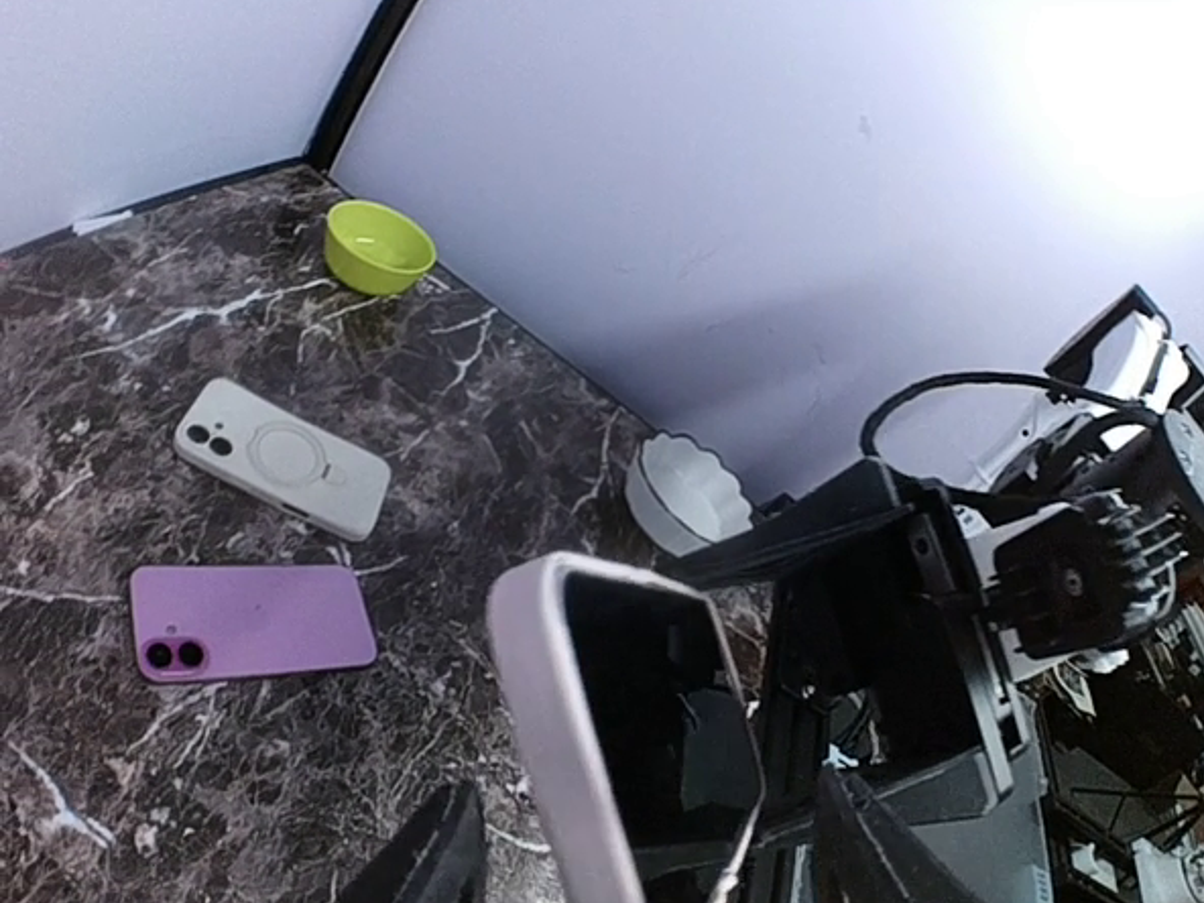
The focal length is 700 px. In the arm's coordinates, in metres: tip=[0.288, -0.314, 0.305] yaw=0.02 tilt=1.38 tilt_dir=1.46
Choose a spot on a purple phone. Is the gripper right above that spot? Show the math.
Purple phone: at (206, 623)
Spot straight below the gripper: (635, 821)
Offset right in the image ≈ -0.098 m
Offset up in the image ≈ 0.159 m
Image right, in the arm's axes = (cos(yaw), sin(yaw)) = (cos(0.02), sin(0.02)) = (1.000, 0.020)
Image up, in the arm's axes = (-sin(yaw), cos(yaw)) = (-0.020, 1.000)
Move = offset right * image right + offset up * image up = -0.098 * (1.000, 0.020) + 0.159 * (-0.020, 1.000) = (-0.101, 0.157) m
Goal = tip + move = (0.288, -0.314) + (-0.101, 0.157) = (0.187, -0.157) m
Length of the move = sqrt((-0.101)^2 + 0.157^2) = 0.187 m
Lined up (within 0.02 m)? 0.187 >= 0.02, so no
